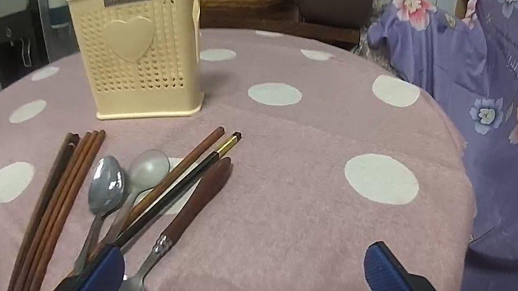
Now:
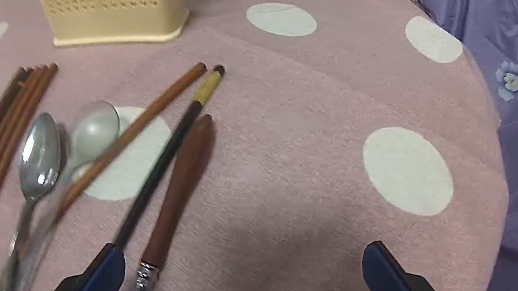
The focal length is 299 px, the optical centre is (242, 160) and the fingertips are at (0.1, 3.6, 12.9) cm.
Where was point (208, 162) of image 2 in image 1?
[235, 186]
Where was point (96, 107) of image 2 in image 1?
[151, 154]
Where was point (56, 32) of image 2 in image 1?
[99, 108]
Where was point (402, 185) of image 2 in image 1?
[376, 187]
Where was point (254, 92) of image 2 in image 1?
[262, 143]
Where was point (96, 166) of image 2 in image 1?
[154, 192]
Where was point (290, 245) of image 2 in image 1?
[300, 228]
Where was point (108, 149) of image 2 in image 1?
[162, 181]
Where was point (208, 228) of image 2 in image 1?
[241, 223]
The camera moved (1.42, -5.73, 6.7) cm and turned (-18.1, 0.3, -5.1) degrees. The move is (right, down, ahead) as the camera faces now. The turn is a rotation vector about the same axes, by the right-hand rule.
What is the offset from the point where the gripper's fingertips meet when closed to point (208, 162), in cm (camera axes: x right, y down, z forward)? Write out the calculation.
Match in image 1: (235, 186)
Lens distortion: small
Without the rotation = (235, 186) rotated by (18.1, -0.3, 5.1) degrees = (235, 90)
Shift in y = 90 - 162 = -72 px
Pixels from centre = 90 - 160 = -70 px
Depth = (focal length · move down - pixels from centre · move ahead) / shift = (299 · (-5.73) - (-70) · 6.7) / (-72) = (-1713.27 - (-469)) / (-72) = -1244.27 / (-72) = 17.3 cm
Right of the camera = (x - centre x) · depth / focal length = (208 - 242) · 17.3 / 299 = -2.0 cm
Down from the camera = (y - centre y) · depth / focal length = (162 - 160) · 17.3 / 299 = 0.1 cm
Offset = (right, down, depth) - fingertips = (-2.0, 0.1, 17.3) - (0.1, 3.6, 12.9) = (-2.1, -3.5, 4.4) cm
Is that point where the fingertips would close? no
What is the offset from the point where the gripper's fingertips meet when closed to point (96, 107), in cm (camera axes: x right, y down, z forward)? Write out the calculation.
Match in image 1: (151, 154)
Lens distortion: too large to triangulate
Estimated depth ≈ 16.6 cm
Right of the camera ≈ -9.0 cm
Down from the camera ≈ -3.2 cm
Offset = (right, down, depth) - fingertips = (-9.0, -3.2, 16.6) - (0.1, 3.6, 12.9) = (-9.1, -6.8, 3.7) cm
Is that point where the fingertips would close? no
